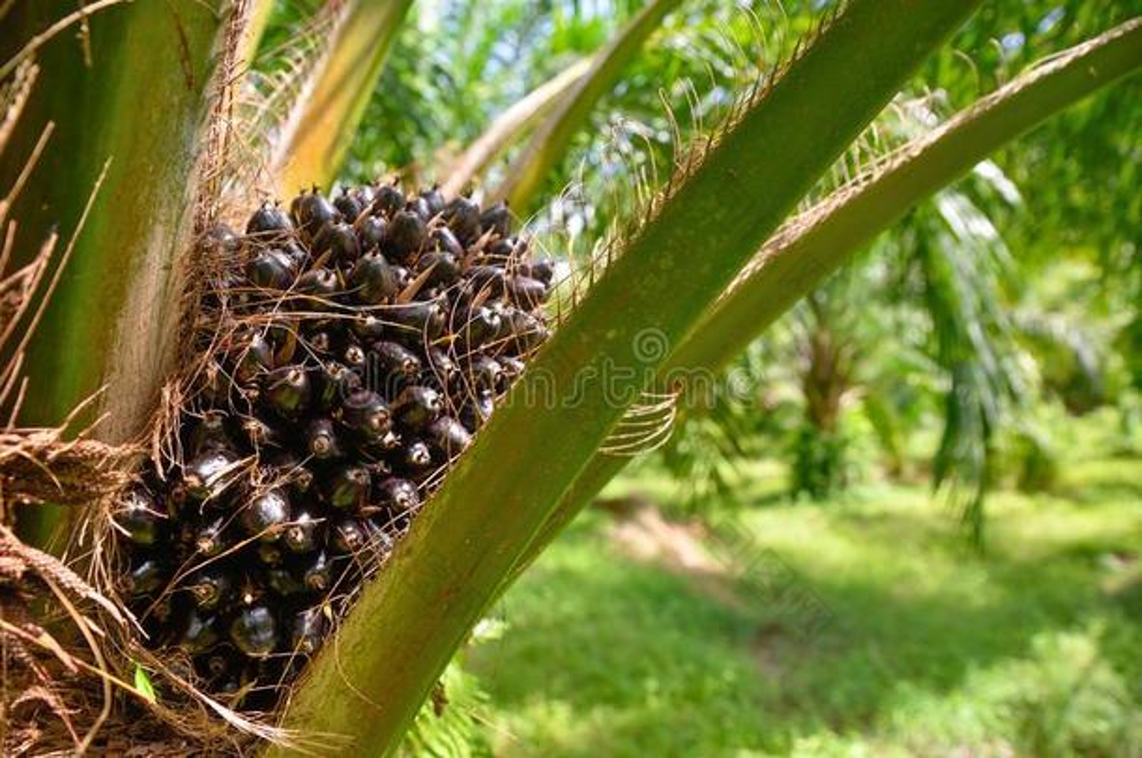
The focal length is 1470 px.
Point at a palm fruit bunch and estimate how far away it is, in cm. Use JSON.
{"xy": [321, 420], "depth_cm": 106.8}
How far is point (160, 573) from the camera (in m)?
1.04
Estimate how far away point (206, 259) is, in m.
1.09
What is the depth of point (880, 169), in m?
1.18
